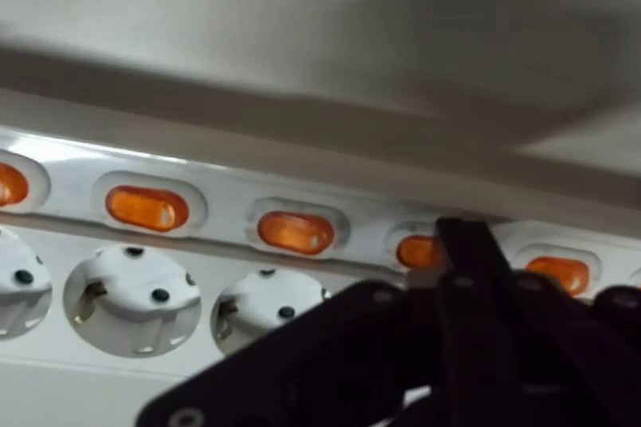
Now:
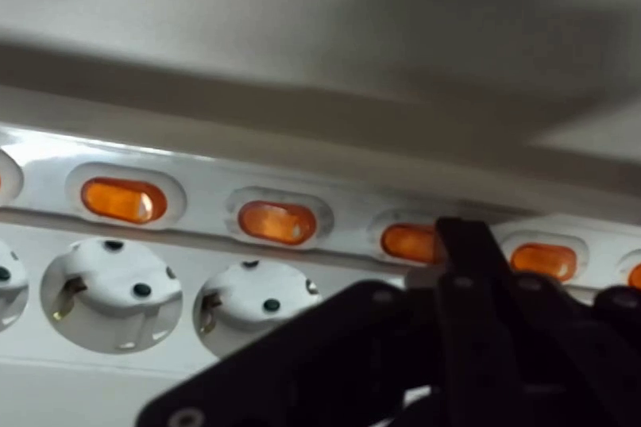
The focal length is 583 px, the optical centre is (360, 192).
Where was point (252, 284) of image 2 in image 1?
[268, 292]
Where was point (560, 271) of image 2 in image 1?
[572, 285]
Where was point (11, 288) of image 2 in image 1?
[34, 291]
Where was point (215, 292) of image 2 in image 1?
[232, 299]
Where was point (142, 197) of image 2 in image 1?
[165, 205]
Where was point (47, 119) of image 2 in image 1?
[74, 128]
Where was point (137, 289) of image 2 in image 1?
[156, 294]
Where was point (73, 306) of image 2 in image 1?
[94, 310]
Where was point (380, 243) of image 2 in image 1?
[395, 254]
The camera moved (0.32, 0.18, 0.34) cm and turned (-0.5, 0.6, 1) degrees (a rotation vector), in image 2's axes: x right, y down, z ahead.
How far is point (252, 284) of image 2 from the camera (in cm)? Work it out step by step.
Same point in image 1: (268, 292)
Lens distortion: small
Corrected for the turn = (268, 292) rotated by (0.5, -0.6, -1) degrees = (264, 289)
Shift in x = 264 − 252 = 12 px
Pixels from centre = 264 − 360 = -96 px
Depth = (focal length × move right − pixels from centre × move ahead) / shift = (583 × 0.32 − (-96) × 0.34) / 12 = (186.56 − (-32.64)) / 12 = 219.2 / 12 = 18.3 cm
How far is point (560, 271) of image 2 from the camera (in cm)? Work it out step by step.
Same point in image 1: (572, 285)
Lens distortion: small
Corrected for the turn = (572, 285) rotated by (0.5, -0.6, -1) degrees = (566, 276)
Shift in x = 566 − 560 = 6 px, too small to triangulate
Depth by eye ≈ 18.6 cm
